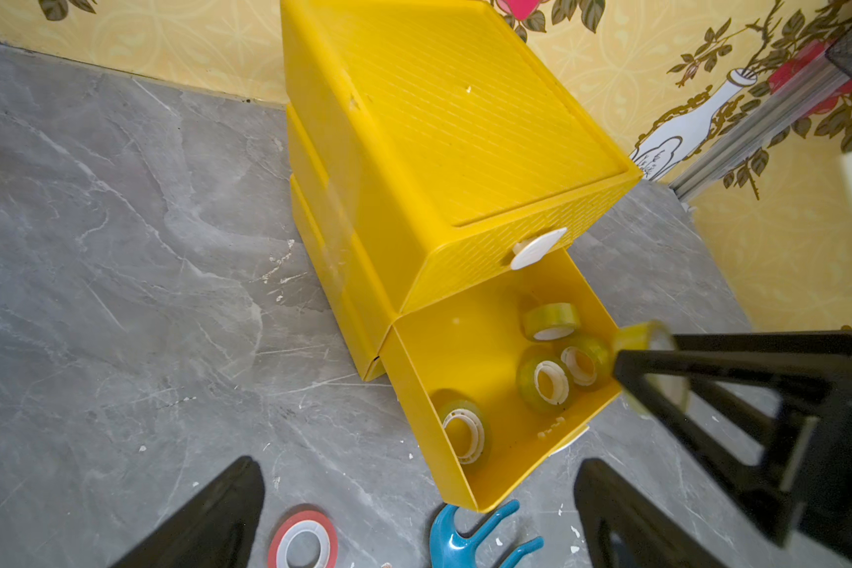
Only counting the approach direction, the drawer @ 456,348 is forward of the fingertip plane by 7.1 inches.
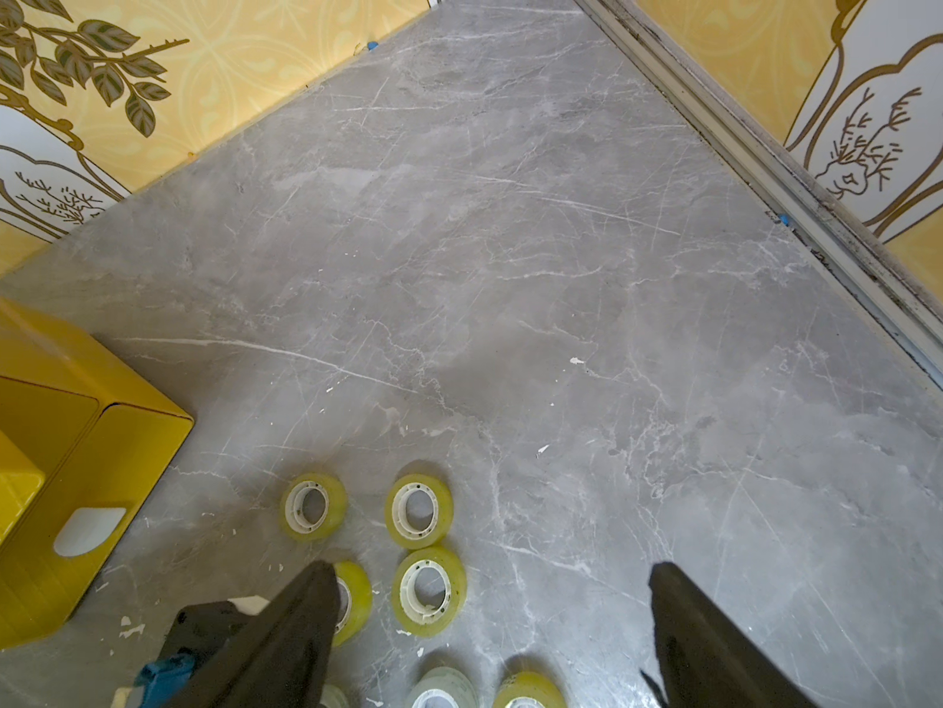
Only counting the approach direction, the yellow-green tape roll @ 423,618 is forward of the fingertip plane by 4.0 inches.
